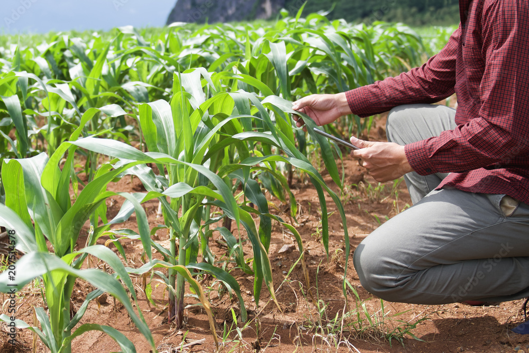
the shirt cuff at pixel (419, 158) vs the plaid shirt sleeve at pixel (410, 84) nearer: The shirt cuff.
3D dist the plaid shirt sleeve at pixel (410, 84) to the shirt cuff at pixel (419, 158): 0.39 m.
